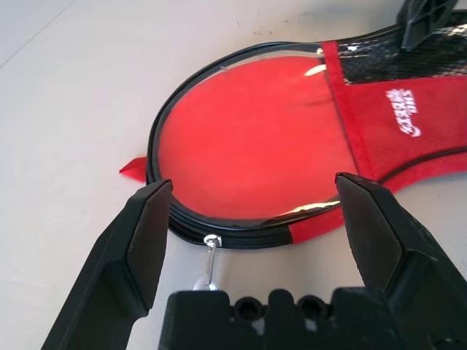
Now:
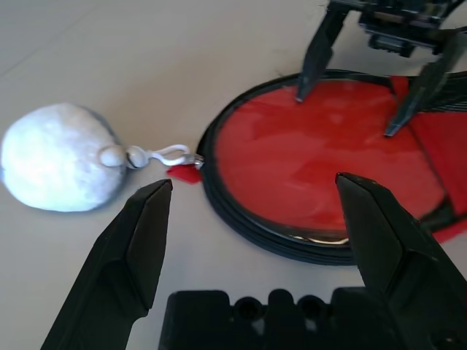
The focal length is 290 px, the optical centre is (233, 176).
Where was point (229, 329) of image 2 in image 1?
on the gripper
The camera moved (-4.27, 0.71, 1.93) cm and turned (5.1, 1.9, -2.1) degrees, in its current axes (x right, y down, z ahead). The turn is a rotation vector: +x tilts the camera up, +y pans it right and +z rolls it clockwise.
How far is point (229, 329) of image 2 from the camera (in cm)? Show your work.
Match in image 1: it moves with the camera, so can't triangulate
Depth by eye: about 6.1 cm
